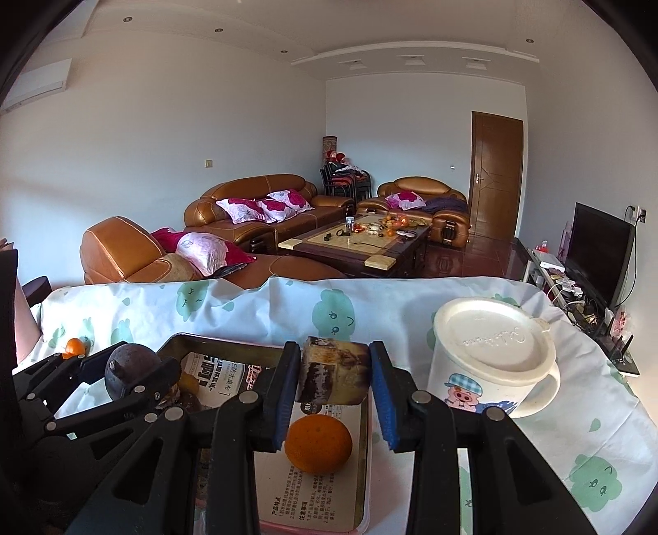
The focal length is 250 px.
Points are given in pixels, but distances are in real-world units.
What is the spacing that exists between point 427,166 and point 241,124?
287.1cm

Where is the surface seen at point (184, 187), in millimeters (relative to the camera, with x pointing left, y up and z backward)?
(1554, 1010, -2196)

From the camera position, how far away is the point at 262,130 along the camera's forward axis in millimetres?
2895

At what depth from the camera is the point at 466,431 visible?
0.197 ft

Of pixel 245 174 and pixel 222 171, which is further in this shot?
pixel 245 174

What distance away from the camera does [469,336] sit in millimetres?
153

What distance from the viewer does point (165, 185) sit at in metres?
2.00

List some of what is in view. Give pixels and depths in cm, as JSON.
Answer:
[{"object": "white lidded mug", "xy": [491, 358], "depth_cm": 13.2}]

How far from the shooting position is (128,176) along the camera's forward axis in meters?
1.61

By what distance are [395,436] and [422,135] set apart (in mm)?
4389

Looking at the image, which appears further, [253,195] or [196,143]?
[253,195]

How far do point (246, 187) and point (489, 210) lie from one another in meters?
3.62

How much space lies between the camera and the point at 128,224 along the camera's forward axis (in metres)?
1.00

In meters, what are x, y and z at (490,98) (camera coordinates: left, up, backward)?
(-2.522, 2.937, -2.608)

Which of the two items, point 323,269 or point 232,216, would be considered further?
point 232,216

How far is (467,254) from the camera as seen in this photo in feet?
9.56

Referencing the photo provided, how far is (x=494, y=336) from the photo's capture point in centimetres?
15.2

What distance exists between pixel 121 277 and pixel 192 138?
2048 millimetres
